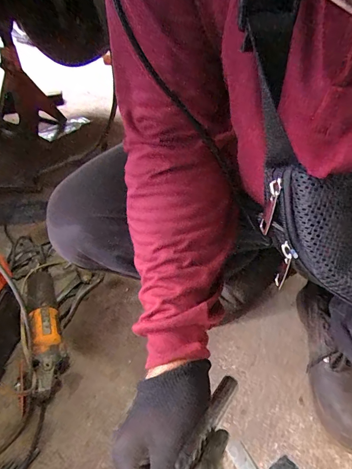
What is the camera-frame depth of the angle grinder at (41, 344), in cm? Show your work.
Edge pixels: (33, 272), (49, 399)
Real size across the view ≈ 25.6 cm
Size in pixels = √((49 − 33)² + (399 − 272)²) = 128 px
Focal length ≈ 340 px
Distance = focal length × real size / size in pixels = 340 × 25.6 / 128 = 68.0 cm
